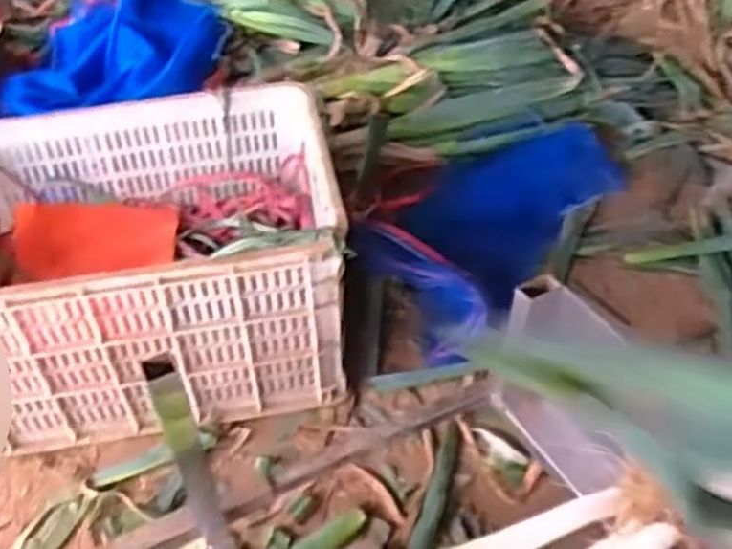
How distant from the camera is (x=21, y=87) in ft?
4.54

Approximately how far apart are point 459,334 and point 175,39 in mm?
802

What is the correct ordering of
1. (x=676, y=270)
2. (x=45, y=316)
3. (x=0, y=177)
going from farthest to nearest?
(x=676, y=270) > (x=0, y=177) > (x=45, y=316)

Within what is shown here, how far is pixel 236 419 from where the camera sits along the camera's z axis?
1006 millimetres

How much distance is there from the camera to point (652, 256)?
47.31 inches

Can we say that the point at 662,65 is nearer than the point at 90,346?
No

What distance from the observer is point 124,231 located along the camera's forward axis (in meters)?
1.02

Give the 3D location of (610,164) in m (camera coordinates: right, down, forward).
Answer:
(0.410, -0.185, 1.308)

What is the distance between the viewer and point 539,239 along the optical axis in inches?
50.75

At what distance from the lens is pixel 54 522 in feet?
2.98

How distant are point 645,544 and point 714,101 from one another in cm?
108.2

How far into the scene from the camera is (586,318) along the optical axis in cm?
73.0

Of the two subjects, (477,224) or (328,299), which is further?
(477,224)

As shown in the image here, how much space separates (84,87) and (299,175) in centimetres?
56.4

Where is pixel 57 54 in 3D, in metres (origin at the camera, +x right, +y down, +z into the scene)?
(-0.619, -0.444, 1.489)

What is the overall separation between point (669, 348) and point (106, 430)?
30.43 inches

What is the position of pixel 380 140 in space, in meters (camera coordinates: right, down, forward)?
(0.024, -0.232, 1.311)

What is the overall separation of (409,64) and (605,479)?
2.671 ft

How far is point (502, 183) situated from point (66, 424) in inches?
31.87

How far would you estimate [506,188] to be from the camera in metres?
1.33

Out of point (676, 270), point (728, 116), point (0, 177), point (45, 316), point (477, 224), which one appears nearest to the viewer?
point (45, 316)

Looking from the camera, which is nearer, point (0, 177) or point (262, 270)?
point (262, 270)

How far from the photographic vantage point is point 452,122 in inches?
52.48
